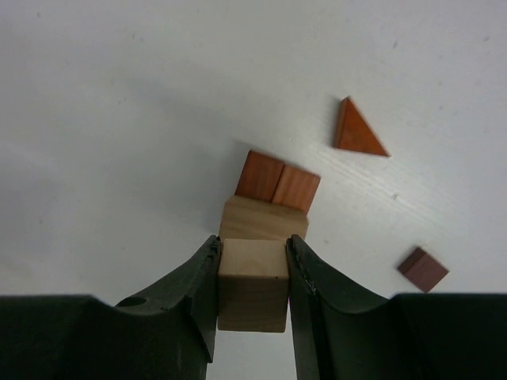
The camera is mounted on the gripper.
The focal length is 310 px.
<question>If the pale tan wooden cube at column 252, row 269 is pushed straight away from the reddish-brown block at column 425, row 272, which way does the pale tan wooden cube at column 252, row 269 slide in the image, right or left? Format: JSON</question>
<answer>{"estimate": "left"}</answer>
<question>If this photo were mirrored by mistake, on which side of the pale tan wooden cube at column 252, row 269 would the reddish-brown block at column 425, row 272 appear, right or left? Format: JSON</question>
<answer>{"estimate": "left"}</answer>
